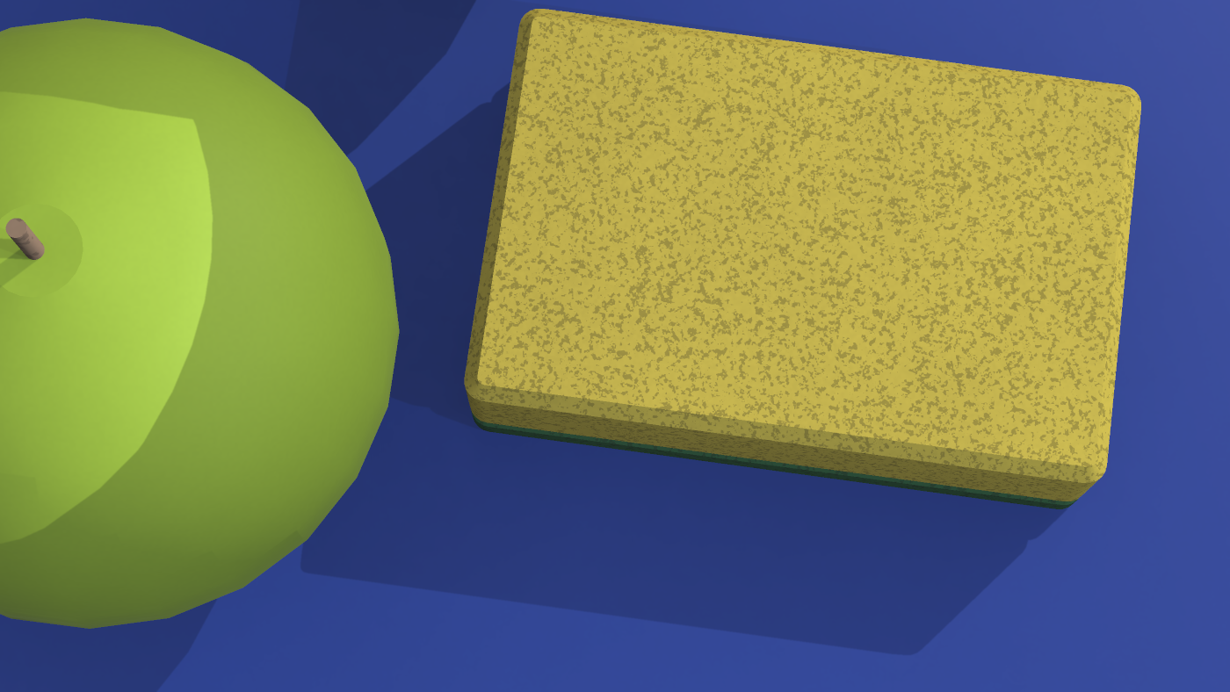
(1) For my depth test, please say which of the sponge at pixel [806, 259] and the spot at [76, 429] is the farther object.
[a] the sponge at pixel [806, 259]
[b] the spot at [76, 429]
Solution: [a]
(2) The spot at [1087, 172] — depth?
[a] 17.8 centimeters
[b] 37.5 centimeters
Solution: [b]
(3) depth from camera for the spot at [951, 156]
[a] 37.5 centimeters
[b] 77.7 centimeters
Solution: [a]
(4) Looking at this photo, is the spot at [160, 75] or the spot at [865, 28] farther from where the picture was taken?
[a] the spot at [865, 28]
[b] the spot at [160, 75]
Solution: [a]
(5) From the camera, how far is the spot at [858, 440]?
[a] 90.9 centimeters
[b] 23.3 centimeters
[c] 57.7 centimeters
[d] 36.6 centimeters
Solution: [d]
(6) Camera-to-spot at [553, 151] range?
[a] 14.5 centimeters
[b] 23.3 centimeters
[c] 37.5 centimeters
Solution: [c]
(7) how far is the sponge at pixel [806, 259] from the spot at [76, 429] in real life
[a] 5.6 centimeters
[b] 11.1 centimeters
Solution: [b]
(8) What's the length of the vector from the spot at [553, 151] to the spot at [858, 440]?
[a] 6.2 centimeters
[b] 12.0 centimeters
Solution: [a]
